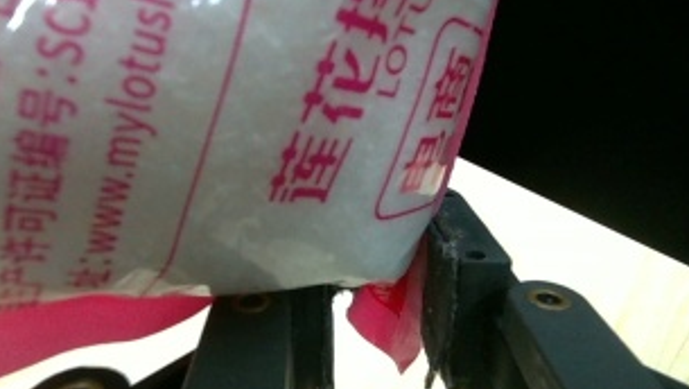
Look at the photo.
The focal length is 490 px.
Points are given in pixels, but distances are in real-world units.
(1) How far is the spot at pixel (x=73, y=383) located from the spot at pixel (x=272, y=220)?
Solution: 3 centimeters
(2) Let me know the depth of the spot at pixel (x=288, y=200).
Solution: 6 centimeters
(3) Tell me how far into the scene the spot at pixel (x=489, y=338) sits, measured from the camera.
Solution: 8 centimeters
